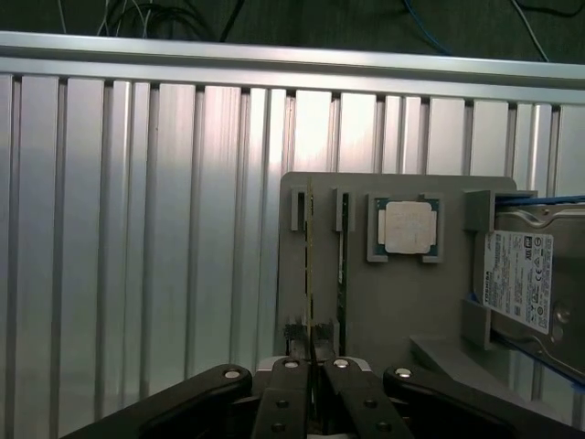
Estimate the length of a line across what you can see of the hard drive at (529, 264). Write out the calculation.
Actual span ~ 10.0 cm
Edge pixels: (529, 206), (529, 354)
Apparent span = 354 - 206 = 148 px
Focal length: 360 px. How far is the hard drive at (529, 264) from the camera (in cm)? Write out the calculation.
Distance from the camera = focal length * actual span / apparent span = 360 * 10.0 / 148 = 24.3 cm
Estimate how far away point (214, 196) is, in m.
0.318
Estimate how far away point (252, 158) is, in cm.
31.8
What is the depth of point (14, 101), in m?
0.318
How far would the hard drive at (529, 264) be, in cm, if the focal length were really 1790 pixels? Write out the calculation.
Distance from the camera = focal length * actual span / apparent span = 1790 * 10.0 / 148 = 120.9 cm
